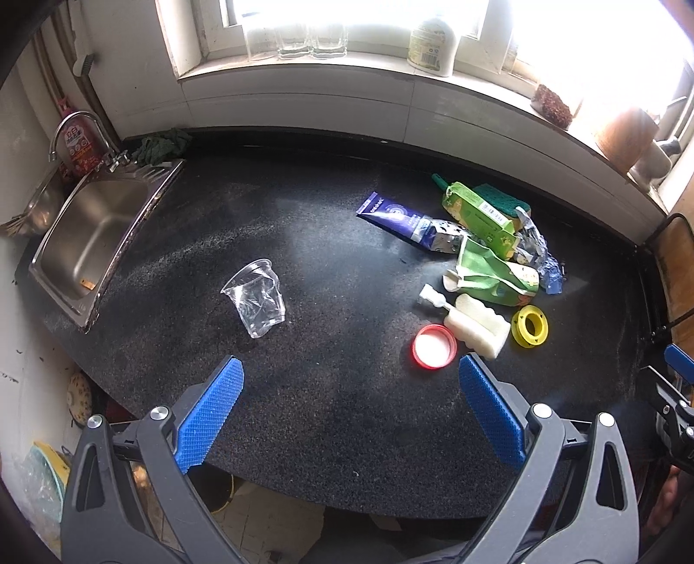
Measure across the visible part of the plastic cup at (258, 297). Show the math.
True span: about 6.5 cm
Endpoints: (237, 312), (280, 283)
Span in the image = sqrt((280 - 237)^2 + (312 - 283)^2) = 52 px
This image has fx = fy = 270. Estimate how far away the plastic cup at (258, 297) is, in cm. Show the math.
Distance = focal length * true span / span in the image = 270 * 6.5 / 52 = 33.8 cm
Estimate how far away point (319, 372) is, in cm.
28.2
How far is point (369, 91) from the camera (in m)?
0.334
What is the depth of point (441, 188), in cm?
41.0
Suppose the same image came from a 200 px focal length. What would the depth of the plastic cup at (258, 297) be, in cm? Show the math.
Distance = focal length * true span / span in the image = 200 * 6.5 / 52 = 25.0 cm
